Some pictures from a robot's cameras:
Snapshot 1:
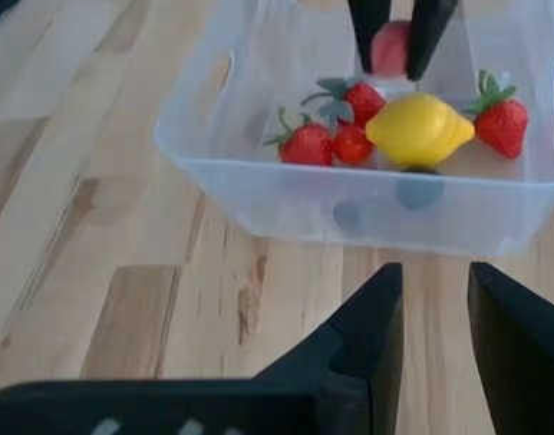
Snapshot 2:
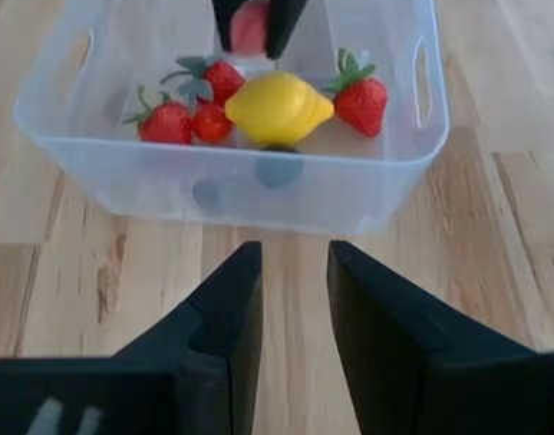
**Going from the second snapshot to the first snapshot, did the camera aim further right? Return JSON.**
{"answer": "no"}

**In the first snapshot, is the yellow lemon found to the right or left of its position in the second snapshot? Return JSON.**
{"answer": "right"}

